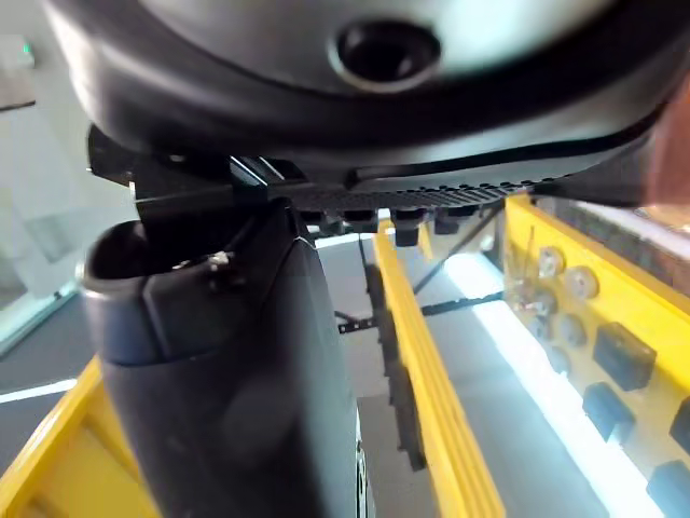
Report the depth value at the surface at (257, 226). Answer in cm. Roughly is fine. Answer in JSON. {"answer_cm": 6}
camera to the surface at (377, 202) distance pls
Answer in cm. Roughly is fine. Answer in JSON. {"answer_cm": 9}
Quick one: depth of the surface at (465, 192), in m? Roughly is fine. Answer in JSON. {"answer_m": 0.08}
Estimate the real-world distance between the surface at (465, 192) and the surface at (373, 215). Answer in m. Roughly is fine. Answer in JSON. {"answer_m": 0.04}
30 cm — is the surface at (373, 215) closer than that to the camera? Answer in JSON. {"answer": true}
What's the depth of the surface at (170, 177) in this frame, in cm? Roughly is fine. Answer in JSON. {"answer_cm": 6}
